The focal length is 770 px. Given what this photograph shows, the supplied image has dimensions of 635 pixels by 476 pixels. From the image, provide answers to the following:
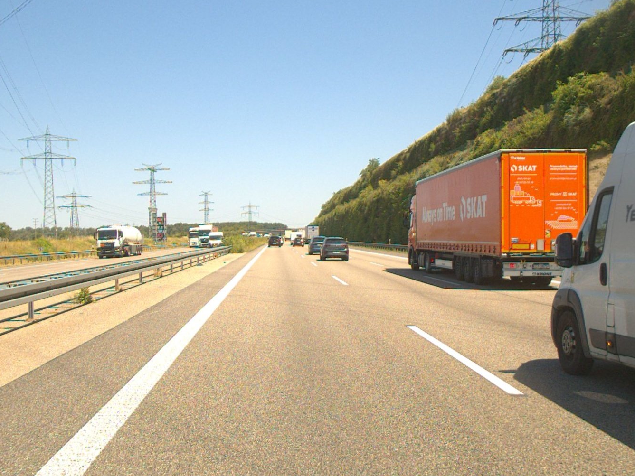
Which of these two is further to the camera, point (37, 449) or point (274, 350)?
point (274, 350)

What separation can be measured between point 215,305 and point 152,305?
140 centimetres

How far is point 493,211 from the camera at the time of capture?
23.8 metres

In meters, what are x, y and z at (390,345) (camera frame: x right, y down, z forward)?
(1.04, 1.47, 11.02)

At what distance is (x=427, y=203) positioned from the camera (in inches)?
1333

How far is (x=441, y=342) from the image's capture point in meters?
11.4

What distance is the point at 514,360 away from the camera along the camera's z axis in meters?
9.75

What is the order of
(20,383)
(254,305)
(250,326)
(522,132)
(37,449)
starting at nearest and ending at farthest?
(37,449) → (20,383) → (250,326) → (254,305) → (522,132)

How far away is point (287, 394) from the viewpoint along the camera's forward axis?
7474mm

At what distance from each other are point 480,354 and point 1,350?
21.2 ft

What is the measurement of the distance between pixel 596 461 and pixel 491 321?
29.2 feet

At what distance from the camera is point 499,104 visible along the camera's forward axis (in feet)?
263

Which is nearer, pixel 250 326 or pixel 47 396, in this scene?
pixel 47 396

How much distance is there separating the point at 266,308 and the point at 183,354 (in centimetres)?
666

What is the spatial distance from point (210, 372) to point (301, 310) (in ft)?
24.2

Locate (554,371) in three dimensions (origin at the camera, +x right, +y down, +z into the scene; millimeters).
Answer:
(2738, 1469, 8947)

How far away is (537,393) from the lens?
25.2ft

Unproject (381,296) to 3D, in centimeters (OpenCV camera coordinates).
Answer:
(165, 145, 1997)

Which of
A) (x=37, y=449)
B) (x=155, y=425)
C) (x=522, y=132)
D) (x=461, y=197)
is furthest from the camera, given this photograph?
(x=522, y=132)

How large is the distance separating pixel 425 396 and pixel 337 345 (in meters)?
3.49

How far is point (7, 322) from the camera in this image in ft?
46.2

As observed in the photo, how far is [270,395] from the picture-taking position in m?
7.44
